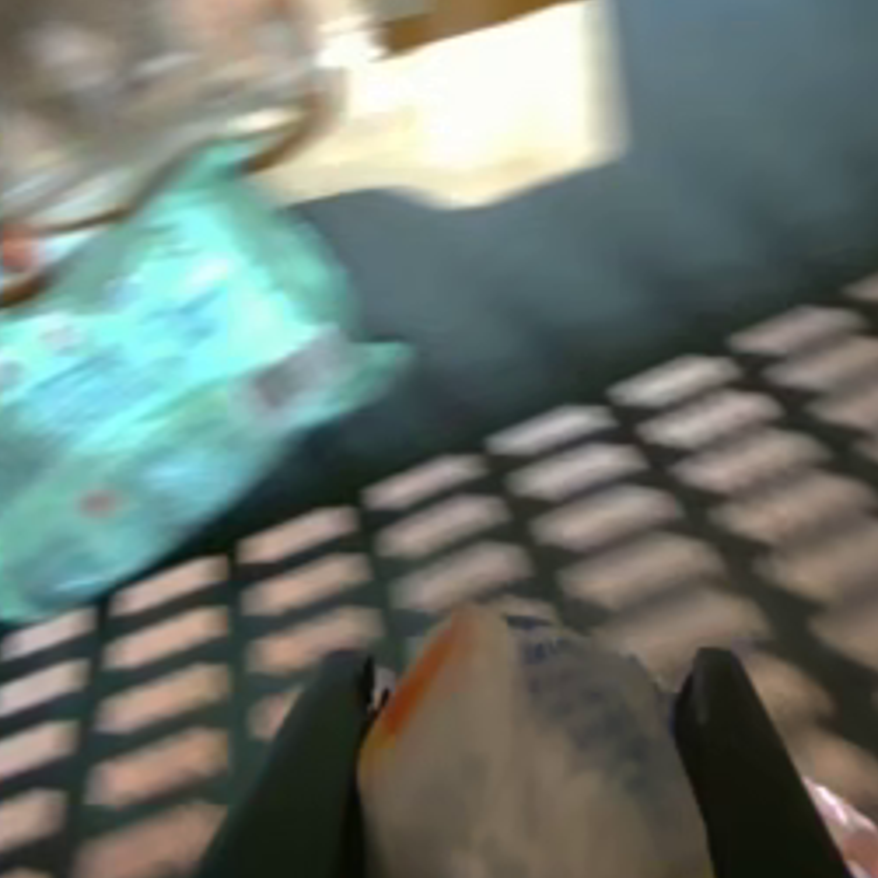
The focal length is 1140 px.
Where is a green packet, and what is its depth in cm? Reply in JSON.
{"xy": [120, 400], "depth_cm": 28.2}
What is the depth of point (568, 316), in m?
0.323
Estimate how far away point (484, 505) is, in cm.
28.5
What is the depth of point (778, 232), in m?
0.327
